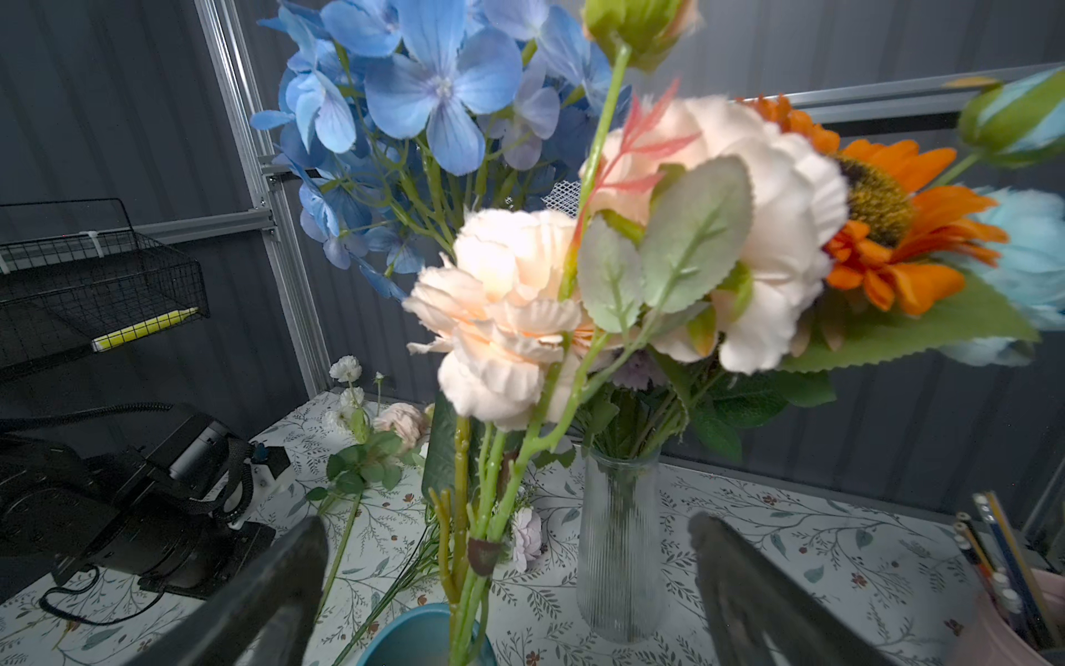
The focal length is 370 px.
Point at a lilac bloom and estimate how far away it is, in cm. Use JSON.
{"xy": [430, 86], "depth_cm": 12.2}
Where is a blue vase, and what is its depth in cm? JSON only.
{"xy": [412, 639], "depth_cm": 19.4}
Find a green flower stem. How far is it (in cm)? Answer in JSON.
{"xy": [349, 523], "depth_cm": 51.6}
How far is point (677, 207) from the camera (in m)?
0.09
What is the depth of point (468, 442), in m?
0.17
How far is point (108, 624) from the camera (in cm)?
42.1
